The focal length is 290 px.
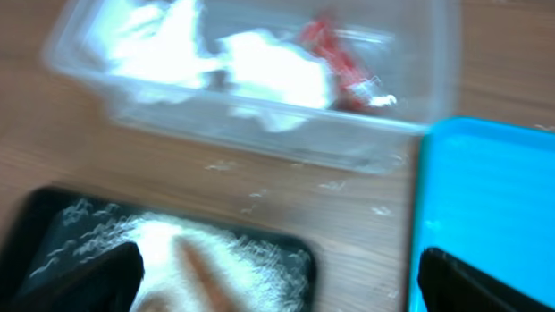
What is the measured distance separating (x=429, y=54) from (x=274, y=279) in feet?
1.052

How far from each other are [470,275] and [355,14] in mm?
339

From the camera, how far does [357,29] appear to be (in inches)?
14.14

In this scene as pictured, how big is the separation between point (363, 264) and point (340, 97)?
0.170 meters

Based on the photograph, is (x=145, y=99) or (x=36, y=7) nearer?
(x=145, y=99)

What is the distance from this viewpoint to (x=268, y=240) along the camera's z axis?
27.7 centimetres

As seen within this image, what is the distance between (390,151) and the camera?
1.006 ft

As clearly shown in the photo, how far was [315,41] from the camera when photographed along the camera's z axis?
331 mm

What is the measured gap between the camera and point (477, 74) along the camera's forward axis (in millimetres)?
346

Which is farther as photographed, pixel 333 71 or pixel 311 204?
pixel 333 71

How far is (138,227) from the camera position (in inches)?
11.12

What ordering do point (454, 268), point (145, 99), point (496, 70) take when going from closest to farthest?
1. point (454, 268)
2. point (145, 99)
3. point (496, 70)

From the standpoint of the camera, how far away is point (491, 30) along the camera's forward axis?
0.369 m

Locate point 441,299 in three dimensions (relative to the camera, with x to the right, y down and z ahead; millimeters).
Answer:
(48, 41, 83)

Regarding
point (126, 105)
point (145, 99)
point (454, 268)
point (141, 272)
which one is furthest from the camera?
point (126, 105)

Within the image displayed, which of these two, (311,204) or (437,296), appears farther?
(311,204)

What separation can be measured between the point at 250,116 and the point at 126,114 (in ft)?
0.468

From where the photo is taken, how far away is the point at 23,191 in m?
0.301

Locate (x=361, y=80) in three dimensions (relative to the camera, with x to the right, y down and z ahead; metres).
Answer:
(0.095, -0.086, 0.326)

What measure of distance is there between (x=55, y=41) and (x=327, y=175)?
0.383 meters

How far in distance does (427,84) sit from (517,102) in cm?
11.0

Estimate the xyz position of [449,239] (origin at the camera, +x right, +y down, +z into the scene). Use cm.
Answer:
(16.5, 8.0, 27.5)

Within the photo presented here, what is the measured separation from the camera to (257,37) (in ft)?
0.933
